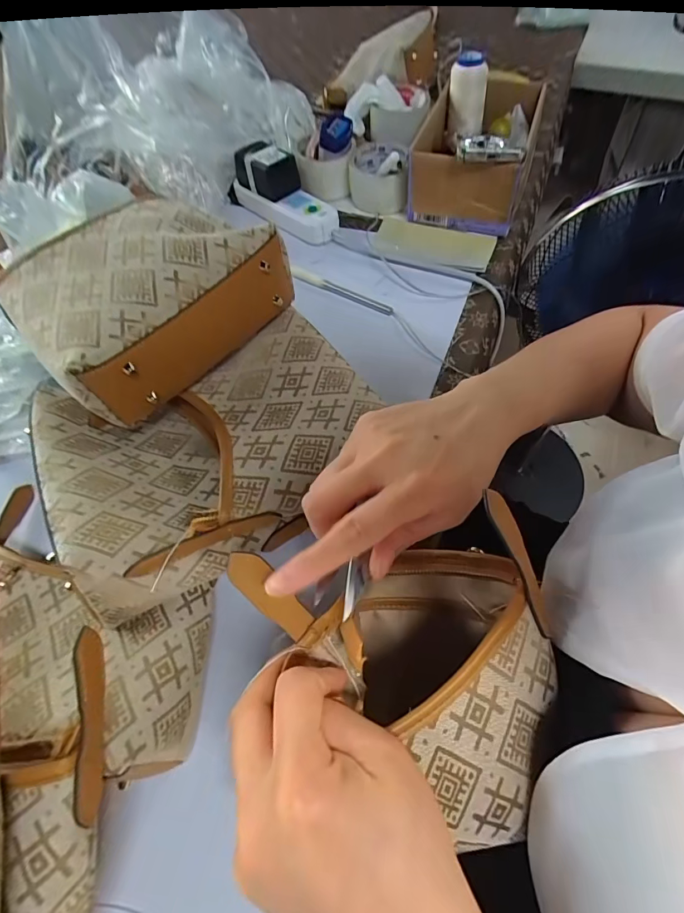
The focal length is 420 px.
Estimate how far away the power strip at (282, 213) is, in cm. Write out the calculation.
Edge pixels: (235, 180), (335, 231)
True span ≈ 15.6 cm
Span in pixels = √((335 - 235)² + (231 - 180)²) = 112 px
Distance from the camera = focal length · true span / span in pixels = 420 · 15.6 / 112 = 58.5 cm
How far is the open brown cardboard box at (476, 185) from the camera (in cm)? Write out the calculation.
Edge pixels: (493, 68), (459, 229)
True span ≈ 23.3 cm
Span in pixels = √((493 - 459)² + (229 - 68)²) = 165 px
Distance from the camera = focal length · true span / span in pixels = 420 · 23.3 / 165 = 59.3 cm
